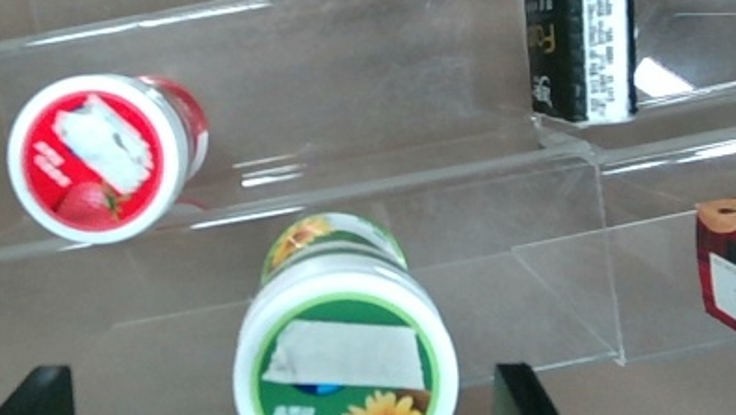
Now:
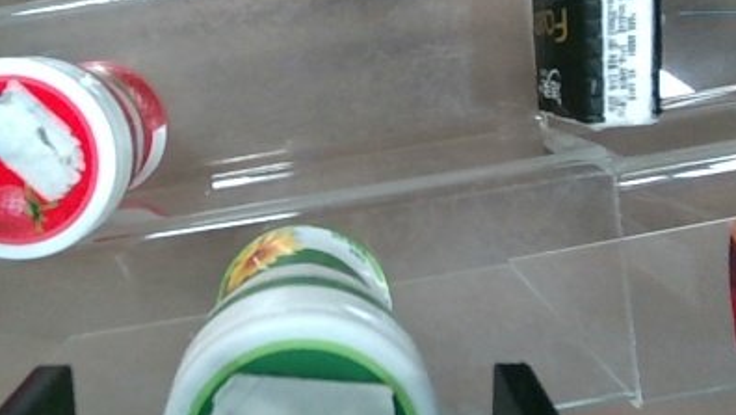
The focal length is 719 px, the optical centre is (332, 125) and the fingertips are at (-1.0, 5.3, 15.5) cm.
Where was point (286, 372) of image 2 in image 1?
[333, 317]
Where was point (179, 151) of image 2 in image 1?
[218, 153]
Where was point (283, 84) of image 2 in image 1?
[308, 93]
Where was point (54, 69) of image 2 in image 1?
[125, 84]
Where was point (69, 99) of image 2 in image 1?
[139, 109]
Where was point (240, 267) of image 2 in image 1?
[282, 247]
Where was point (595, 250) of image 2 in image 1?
[585, 235]
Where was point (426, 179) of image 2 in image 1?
[435, 172]
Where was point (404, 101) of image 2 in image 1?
[414, 106]
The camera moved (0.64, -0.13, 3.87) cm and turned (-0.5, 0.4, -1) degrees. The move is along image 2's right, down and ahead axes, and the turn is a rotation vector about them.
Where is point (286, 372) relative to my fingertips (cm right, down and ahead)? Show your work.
In image 1: (333, 317)
Lens distortion: small
Without the rotation = (333, 317) rotated by (0.5, -0.4, 1) degrees = (325, 310)
Disparity in y = 310 - 372 = -62 px
Pixels from centre = 310 - 125 = 185 px
Depth = (focal length * move down - pixels from centre * move ahead) / disparity = (719 * (-0.13) - 185 * 3.87) / (-62) = (-93.47 - 715.95) / (-62) = -809.42 / (-62) = 13.1 cm
Right of the camera = (x - centre x) * depth / focal length = (286 - 332) * 13.1 / 719 = -0.8 cm
Down from the camera = (y - centre y) * depth / focal length = (372 - 125) * 13.1 / 719 = 4.5 cm
Offset = (right, down, depth) - fingertips = (-0.8, 4.5, 13.1) - (-1.0, 5.3, 15.5) = (0.2, -0.8, -2.4) cm
Between the fingers? maybe
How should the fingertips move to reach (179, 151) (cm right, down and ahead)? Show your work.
In image 1: (218, 153)
Lens distortion: small
Without the rotation = (218, 153) rotated by (0.5, -0.4, 1) degrees = (212, 145)
Disparity in x = 212 - 179 = 33 px
Pixels from centre = 212 - 332 = -120 px
Depth = (focal length * move right - pixels from centre * move ahead) / disparity = (719 * 0.64 - (-120) * 3.87) / 33 = (460.16 - (-464.4)) / 33 = 924.56 / 33 = 28.0 cm
Right of the camera = (x - centre x) * depth / focal length = (179 - 332) * 28.0 / 719 = -6.0 cm
Down from the camera = (y - centre y) * depth / focal length = (151 - 125) * 28.0 / 719 = 1.0 cm
Offset = (right, down, depth) - fingertips = (-6.0, 1.0, 28.0) - (-1.0, 5.3, 15.5) = (-5.0, -4.3, 12.5) cm
Between the fingers? no
